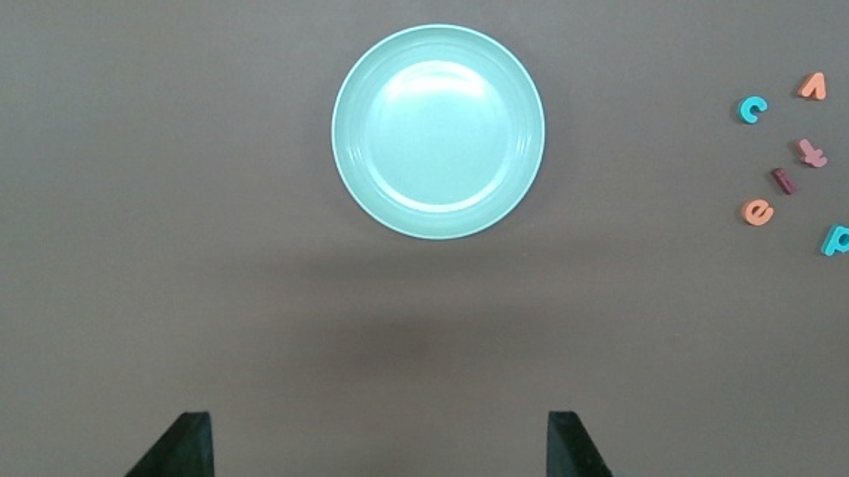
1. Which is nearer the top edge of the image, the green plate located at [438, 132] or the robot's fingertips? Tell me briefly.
The green plate located at [438, 132] is closer to the top edge than the robot's fingertips.
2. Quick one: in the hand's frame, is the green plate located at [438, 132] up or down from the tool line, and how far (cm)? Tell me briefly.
It's 10.2 centimetres up.
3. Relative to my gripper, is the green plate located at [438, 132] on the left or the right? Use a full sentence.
The green plate located at [438, 132] lies to the gripper's right.
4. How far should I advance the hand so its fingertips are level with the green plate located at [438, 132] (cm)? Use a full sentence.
Moving straight along its axis, the tool tip reaches the level of the green plate located at [438, 132] after 38.9 centimetres.
